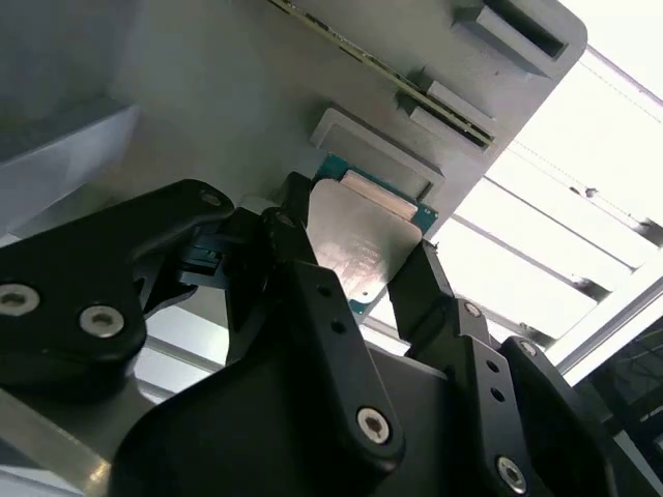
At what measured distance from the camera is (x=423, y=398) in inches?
3.23

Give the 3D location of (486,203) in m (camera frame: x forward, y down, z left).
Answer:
(0.194, -0.020, -0.074)

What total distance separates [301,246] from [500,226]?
0.134m

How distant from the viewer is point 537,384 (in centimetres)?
10.0

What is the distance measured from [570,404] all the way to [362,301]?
7.7 cm

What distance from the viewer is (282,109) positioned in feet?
0.554

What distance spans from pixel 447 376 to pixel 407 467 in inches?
1.26

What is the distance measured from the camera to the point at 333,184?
13.3 centimetres

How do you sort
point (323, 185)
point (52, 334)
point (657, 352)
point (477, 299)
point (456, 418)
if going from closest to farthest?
point (52, 334), point (456, 418), point (323, 185), point (477, 299), point (657, 352)

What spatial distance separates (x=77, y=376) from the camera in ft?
0.184

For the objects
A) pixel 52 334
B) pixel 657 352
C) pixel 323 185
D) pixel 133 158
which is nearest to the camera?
pixel 52 334

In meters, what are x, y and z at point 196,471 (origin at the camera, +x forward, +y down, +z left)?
(0.053, 0.029, 0.017)

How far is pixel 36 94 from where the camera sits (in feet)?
0.553

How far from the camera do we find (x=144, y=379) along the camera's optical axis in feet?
0.848

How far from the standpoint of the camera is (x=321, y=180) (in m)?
0.133

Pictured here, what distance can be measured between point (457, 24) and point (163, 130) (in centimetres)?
12.6

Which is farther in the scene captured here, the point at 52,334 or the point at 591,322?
the point at 591,322

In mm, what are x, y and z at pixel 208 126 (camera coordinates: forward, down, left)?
(173, -51, 51)

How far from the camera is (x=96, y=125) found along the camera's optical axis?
0.146 metres

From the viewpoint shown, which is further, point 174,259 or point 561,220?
point 561,220

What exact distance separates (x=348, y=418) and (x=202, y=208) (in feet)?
0.207

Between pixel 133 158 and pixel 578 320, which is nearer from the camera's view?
pixel 133 158
